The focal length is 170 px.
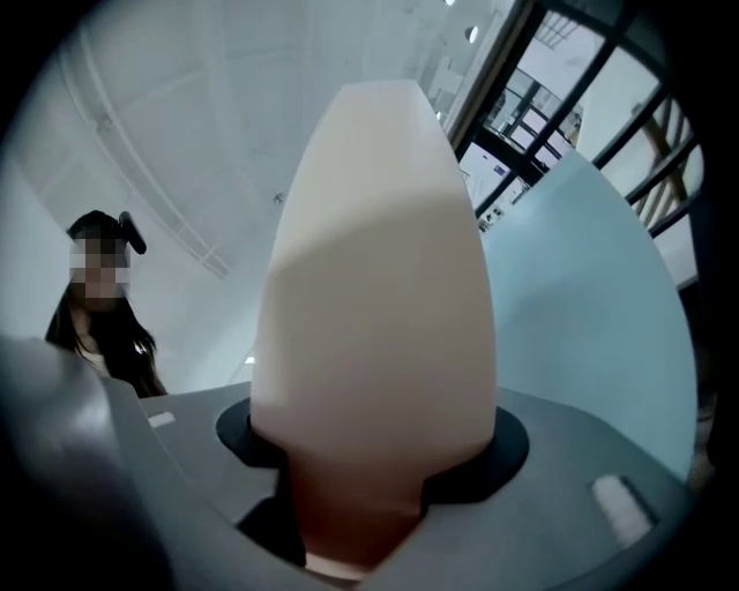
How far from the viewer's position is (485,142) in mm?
355

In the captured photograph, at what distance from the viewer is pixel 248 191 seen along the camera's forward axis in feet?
7.173

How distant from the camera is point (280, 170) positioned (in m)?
2.346

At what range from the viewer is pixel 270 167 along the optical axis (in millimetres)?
2236

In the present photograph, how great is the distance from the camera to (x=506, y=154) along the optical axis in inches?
13.93

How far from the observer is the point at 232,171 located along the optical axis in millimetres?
1875

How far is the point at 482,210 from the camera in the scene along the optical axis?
0.547 m
